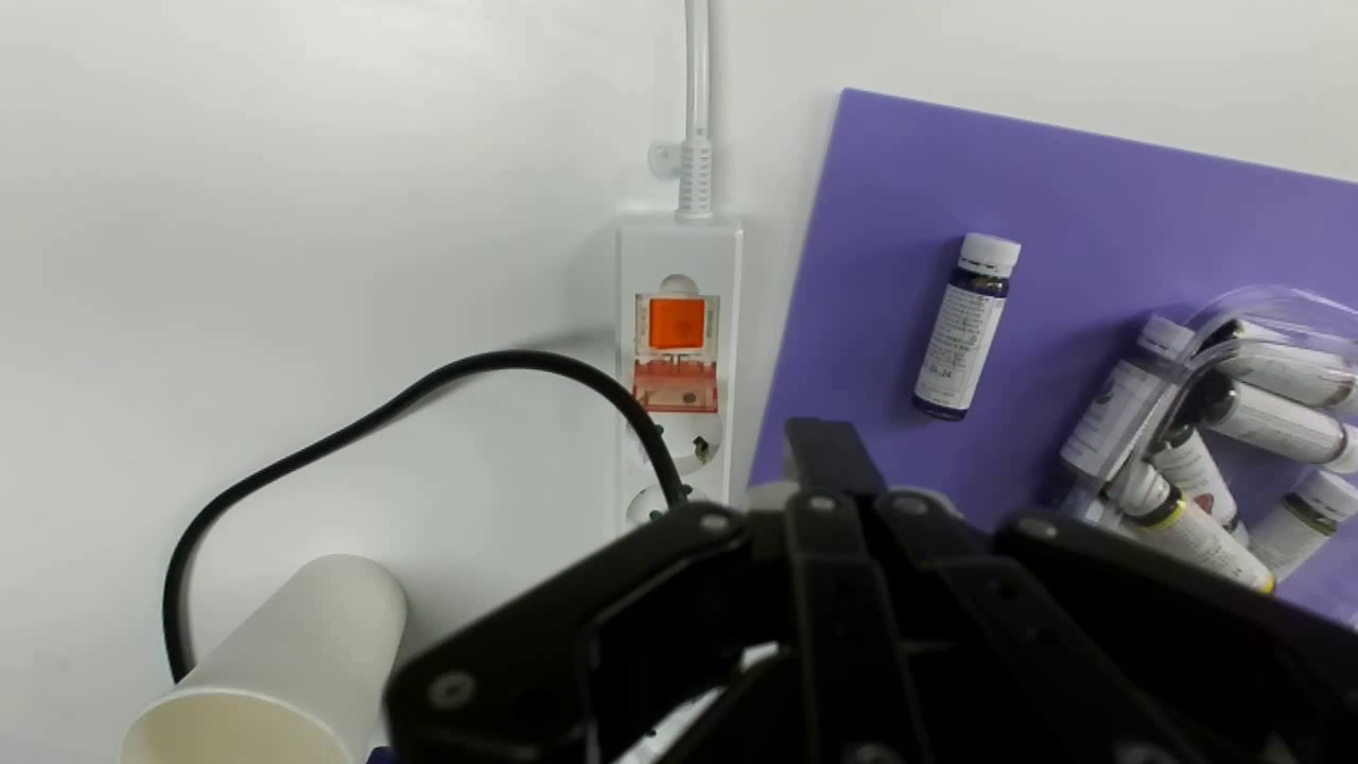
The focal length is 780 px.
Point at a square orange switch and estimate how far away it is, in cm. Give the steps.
Location: (676, 314)
Opposite edges: (650, 323), (704, 324)
Apparent size = √((704 − 650)² + (324 − 323)²) = 54 px
Real size ≈ 2.1 cm
Depth = focal length × real size ÷ apparent size = 780 × 2.1 ÷ 54 = 30.3 cm
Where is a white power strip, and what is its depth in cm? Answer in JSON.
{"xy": [666, 247], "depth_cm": 29.6}
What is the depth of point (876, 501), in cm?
13.1
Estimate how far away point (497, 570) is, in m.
0.390
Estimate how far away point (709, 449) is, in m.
0.327
